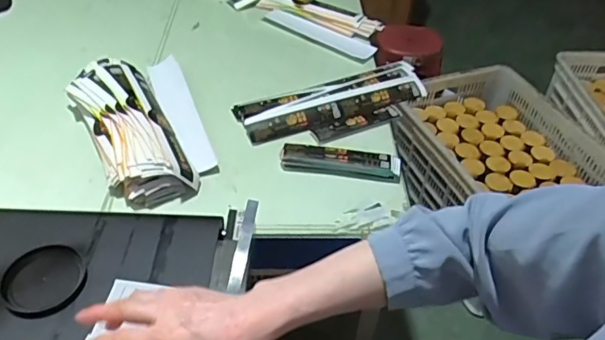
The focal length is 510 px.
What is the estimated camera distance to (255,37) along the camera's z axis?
1205mm

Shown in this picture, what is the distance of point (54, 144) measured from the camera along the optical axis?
94.2cm

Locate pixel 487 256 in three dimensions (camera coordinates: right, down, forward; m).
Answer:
(0.165, 0.077, 0.452)

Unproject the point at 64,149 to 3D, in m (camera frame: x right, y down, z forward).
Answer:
(-0.432, -0.036, 0.916)

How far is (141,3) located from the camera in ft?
3.983

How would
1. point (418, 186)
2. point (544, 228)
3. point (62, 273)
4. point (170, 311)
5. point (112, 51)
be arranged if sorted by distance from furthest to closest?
point (418, 186) > point (112, 51) > point (62, 273) > point (170, 311) > point (544, 228)

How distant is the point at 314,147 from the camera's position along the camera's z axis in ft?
2.925

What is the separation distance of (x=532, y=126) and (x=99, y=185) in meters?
1.194

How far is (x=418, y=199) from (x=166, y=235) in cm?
98.9

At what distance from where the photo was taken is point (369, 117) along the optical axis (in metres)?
0.964

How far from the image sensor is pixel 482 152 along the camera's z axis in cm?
140.0

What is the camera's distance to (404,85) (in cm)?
102.2

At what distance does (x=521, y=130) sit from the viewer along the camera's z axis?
4.807 feet

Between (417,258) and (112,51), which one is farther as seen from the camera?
(112,51)

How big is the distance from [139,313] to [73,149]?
1.725 feet

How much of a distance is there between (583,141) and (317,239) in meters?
0.932

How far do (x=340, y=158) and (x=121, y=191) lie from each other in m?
0.358

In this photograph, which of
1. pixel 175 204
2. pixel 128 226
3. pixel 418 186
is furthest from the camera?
pixel 418 186

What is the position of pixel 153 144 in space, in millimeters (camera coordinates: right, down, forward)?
(-234, -40, 793)

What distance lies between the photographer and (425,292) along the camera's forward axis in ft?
1.601

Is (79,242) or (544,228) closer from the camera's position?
(544,228)

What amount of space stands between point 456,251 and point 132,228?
0.400 m

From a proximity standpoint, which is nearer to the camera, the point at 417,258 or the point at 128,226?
the point at 417,258
